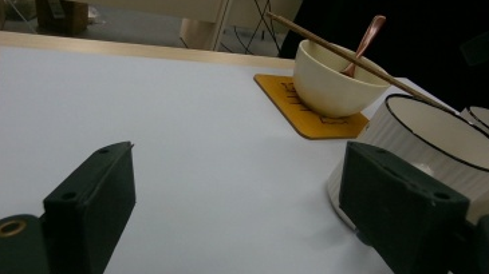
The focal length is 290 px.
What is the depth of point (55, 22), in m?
1.770
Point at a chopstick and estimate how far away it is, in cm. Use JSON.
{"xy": [330, 47], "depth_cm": 37.7}
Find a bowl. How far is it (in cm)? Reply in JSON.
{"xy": [335, 94], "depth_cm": 33.6}
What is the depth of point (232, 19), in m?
1.796
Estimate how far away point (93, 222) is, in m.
0.069
